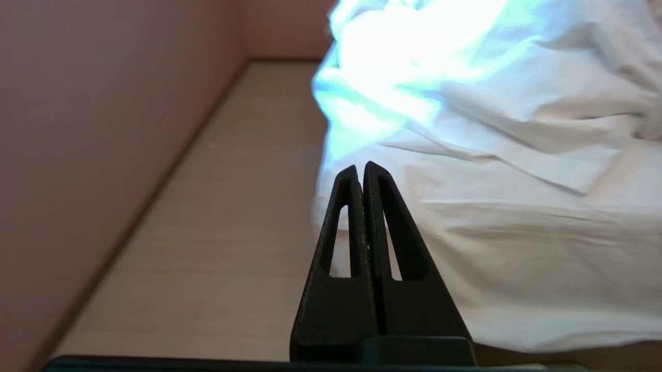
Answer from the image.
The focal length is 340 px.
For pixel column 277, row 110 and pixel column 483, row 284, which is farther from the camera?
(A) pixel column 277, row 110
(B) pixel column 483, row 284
(A)

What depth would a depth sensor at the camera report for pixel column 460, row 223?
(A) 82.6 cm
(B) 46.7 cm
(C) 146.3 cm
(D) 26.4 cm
(B)

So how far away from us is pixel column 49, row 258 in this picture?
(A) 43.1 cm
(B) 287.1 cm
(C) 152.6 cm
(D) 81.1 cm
(D)

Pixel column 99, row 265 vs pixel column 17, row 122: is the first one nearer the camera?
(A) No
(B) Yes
(A)

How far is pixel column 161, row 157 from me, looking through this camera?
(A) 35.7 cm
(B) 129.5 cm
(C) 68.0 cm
(B)

